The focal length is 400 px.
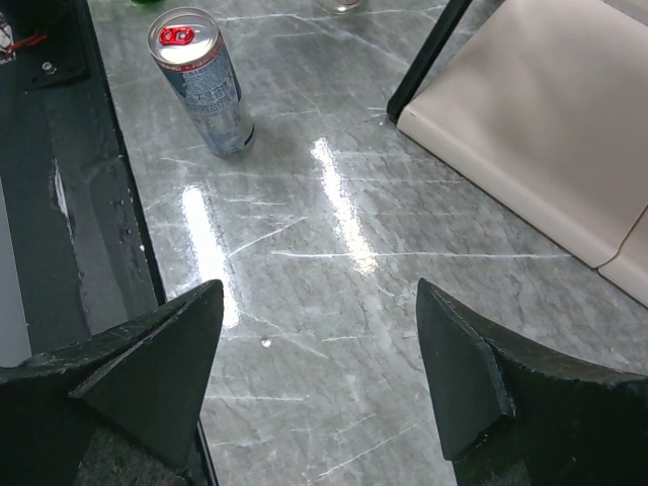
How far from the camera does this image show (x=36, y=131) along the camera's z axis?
0.41 m

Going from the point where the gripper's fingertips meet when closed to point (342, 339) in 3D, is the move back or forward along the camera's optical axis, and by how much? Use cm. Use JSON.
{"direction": "forward", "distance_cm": 20.1}

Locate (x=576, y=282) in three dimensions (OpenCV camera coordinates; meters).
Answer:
(0.224, 0.038, 0.360)

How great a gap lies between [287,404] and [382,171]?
23.3cm

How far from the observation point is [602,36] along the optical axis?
1.335 feet

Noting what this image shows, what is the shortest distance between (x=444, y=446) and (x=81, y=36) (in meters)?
0.55

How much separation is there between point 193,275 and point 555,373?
34.7 cm

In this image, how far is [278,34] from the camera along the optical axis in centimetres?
44.7

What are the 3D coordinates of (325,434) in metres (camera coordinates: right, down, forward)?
(-0.005, 0.160, 0.328)

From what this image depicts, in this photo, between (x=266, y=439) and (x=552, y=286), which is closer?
(x=266, y=439)

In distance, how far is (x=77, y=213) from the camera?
38.5 centimetres

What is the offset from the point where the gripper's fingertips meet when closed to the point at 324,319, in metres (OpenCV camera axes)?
(-0.001, 0.051, 0.206)

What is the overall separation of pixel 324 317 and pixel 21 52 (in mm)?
443

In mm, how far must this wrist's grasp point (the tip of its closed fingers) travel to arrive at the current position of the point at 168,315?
58

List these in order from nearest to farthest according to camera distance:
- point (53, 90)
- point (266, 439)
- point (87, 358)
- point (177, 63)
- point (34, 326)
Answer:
1. point (87, 358)
2. point (177, 63)
3. point (266, 439)
4. point (34, 326)
5. point (53, 90)

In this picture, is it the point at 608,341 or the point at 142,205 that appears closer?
the point at 608,341

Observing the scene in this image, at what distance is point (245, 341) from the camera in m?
0.35

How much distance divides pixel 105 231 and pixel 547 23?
49.5 cm

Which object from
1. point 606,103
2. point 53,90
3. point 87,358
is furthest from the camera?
point 53,90

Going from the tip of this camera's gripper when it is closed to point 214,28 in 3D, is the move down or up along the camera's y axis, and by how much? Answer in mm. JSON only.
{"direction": "up", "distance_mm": 172}

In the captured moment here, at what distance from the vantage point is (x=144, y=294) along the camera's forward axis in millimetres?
362

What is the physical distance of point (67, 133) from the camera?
1.349 feet

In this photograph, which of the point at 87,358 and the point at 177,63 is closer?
the point at 87,358

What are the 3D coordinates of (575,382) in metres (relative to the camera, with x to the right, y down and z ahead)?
(0.033, 0.019, 0.053)

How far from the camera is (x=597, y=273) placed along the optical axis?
1.189ft

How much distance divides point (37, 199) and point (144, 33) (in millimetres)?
220

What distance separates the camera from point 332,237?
377 millimetres
